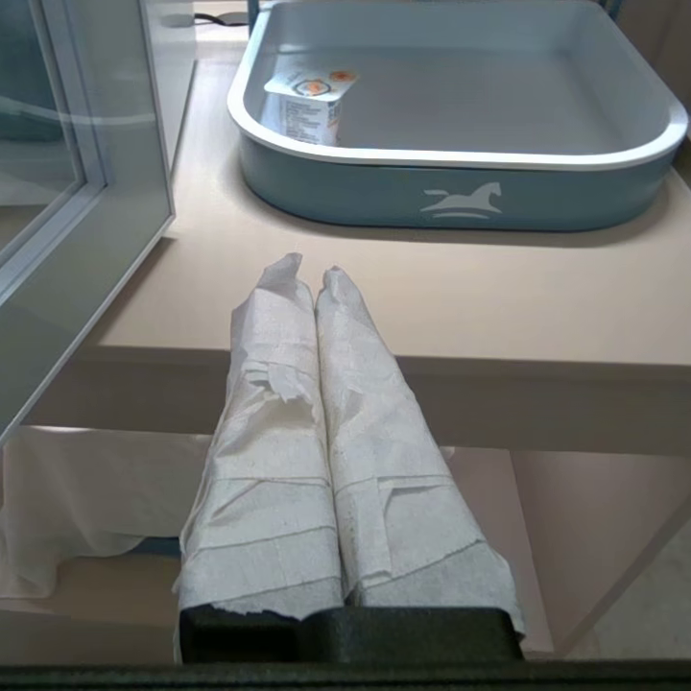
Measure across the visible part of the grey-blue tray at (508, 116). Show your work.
Physical size: about 34.6 cm
Edge pixels: (230, 116), (686, 116)
Apparent size = 686 - 230 = 456 px
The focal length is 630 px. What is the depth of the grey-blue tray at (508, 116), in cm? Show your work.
Depth = focal length * physical size / apparent size = 630 * 34.6 / 456 = 47.8 cm
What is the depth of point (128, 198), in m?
0.412
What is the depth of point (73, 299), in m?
0.364
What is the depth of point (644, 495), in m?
0.547
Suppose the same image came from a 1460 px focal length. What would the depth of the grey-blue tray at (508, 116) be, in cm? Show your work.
Depth = focal length * physical size / apparent size = 1460 * 34.6 / 456 = 110.8 cm
